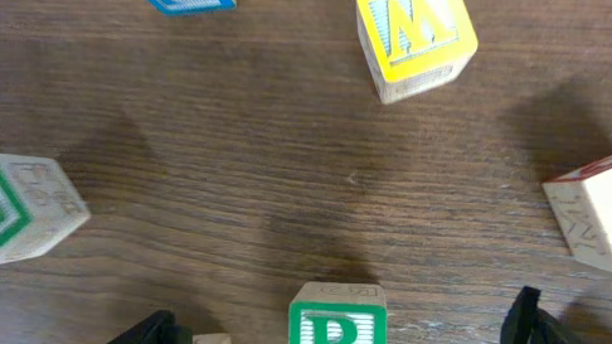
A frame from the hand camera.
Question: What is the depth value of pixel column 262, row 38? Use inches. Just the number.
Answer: 6.6

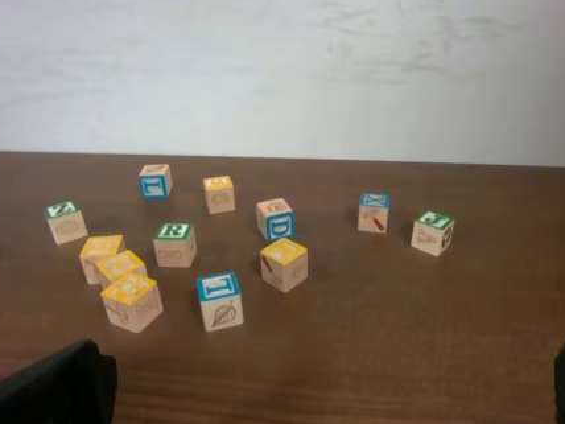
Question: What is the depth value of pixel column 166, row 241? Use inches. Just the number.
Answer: 15.6

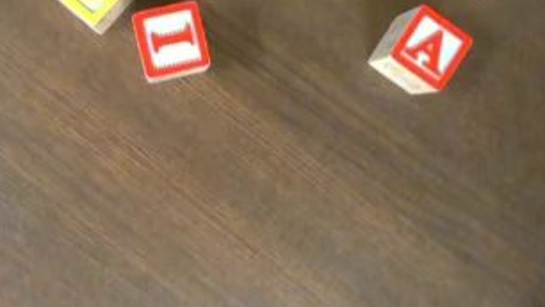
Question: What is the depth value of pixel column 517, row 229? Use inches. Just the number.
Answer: 12.5

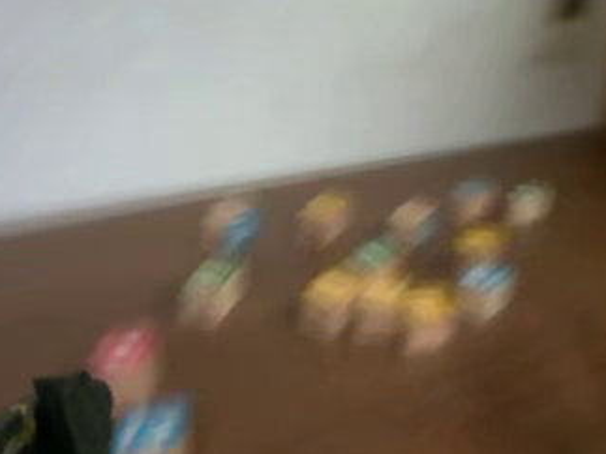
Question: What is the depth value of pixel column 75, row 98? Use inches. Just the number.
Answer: 23.6

